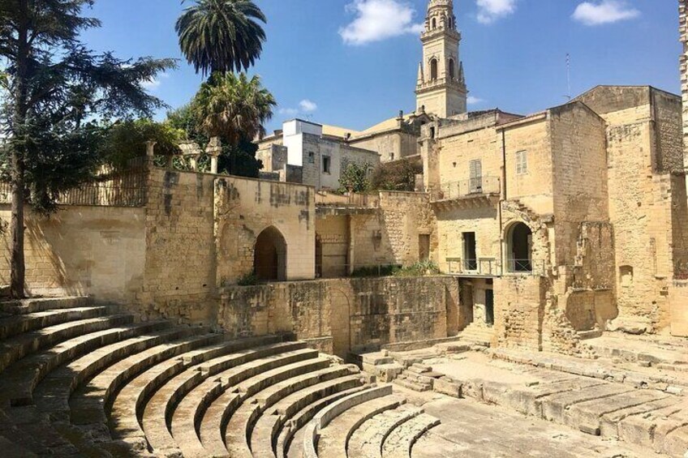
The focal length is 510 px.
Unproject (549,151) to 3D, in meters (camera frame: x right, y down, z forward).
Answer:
(8.72, -3.30, 21.77)

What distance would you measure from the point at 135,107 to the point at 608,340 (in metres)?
20.2

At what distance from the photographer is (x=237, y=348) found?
15500 mm

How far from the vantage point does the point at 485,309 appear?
78.1 ft

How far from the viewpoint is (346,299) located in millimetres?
20594

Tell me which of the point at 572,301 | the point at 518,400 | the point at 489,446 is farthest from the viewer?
the point at 572,301

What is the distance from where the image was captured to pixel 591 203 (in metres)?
23.1

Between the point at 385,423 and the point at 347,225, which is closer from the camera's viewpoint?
the point at 385,423

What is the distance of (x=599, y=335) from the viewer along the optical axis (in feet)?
73.8

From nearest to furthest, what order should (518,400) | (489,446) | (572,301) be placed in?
(489,446)
(518,400)
(572,301)

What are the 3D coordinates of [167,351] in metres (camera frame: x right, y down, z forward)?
(-4.33, 3.01, 12.60)

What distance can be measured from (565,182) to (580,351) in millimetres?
7081

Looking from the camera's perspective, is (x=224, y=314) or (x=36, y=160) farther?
(x=224, y=314)

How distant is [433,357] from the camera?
20672mm

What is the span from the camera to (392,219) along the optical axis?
2494 cm

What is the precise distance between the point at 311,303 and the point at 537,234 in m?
10.2

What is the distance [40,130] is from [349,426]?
10620mm

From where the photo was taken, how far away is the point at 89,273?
47.4ft

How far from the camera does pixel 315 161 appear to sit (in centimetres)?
3241

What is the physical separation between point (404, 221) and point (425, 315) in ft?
16.4

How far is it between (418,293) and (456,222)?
4.79 metres

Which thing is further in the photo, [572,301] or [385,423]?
[572,301]

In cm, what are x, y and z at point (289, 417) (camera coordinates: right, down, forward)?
(-134, 461, 1258)
